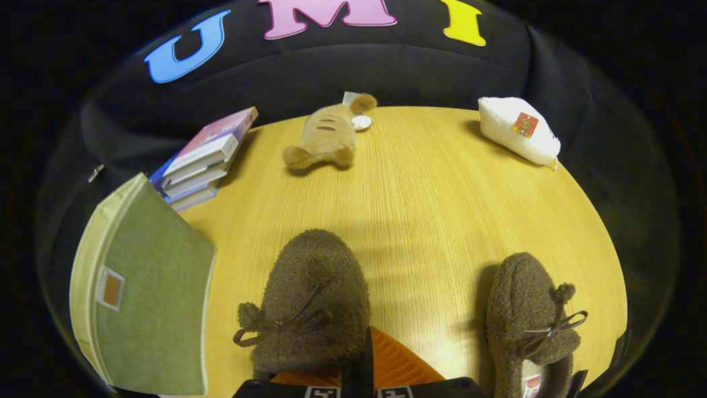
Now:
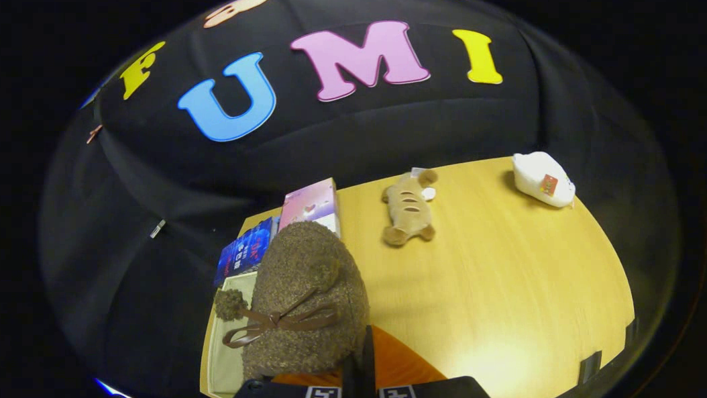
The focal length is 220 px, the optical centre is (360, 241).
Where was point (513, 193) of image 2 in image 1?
[478, 140]
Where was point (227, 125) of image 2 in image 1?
[172, 67]
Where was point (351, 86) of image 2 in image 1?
[302, 26]
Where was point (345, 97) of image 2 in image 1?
[292, 35]
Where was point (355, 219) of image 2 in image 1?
[268, 150]
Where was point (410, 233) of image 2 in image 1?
[316, 156]
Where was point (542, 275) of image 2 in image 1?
[513, 235]
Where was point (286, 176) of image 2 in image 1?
[215, 112]
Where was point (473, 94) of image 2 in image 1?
[446, 47]
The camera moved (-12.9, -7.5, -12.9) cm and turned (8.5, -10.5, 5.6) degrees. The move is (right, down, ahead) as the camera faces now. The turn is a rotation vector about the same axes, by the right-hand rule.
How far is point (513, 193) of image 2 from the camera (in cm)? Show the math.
In image 1: (478, 140)
Lens distortion: too large to triangulate
Estimated depth: about 48.8 cm
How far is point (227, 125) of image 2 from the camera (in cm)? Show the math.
In image 1: (172, 67)
Lens distortion: too large to triangulate
Estimated depth: about 52.7 cm
